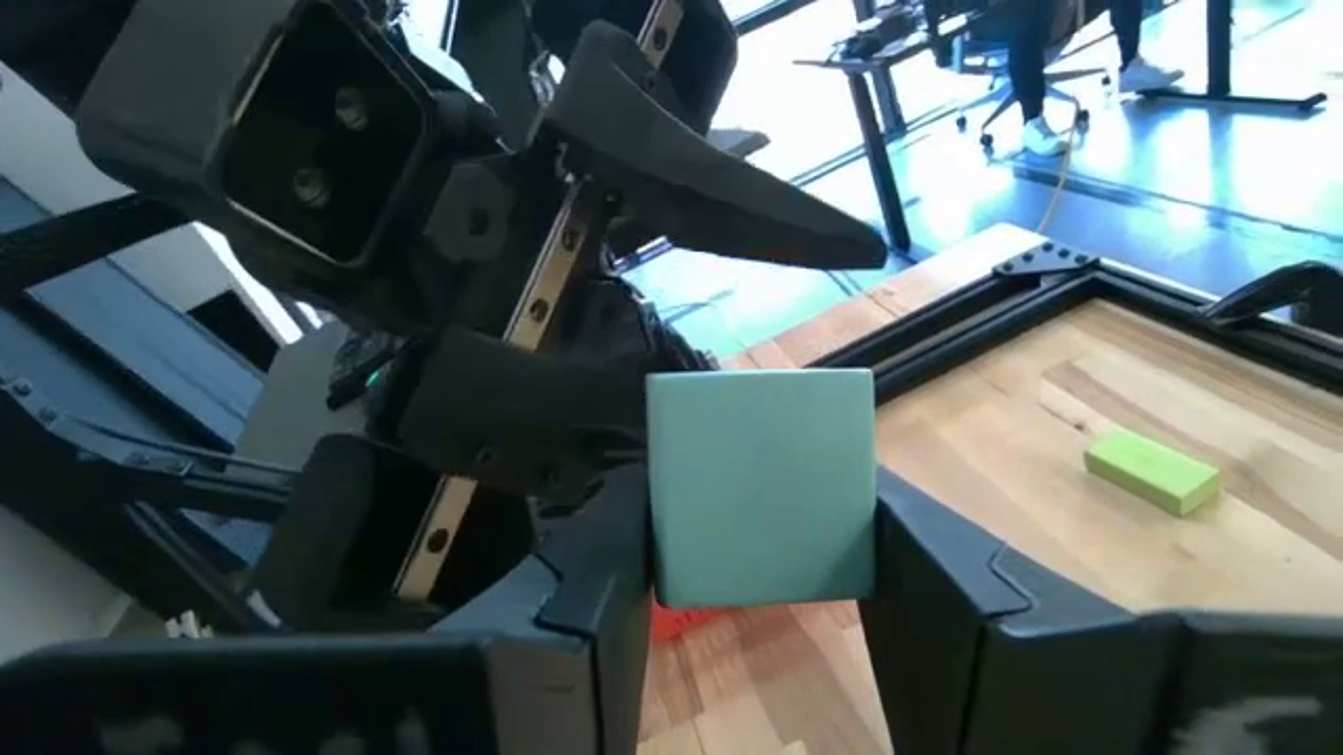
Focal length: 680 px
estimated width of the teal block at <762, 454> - 3 cm.
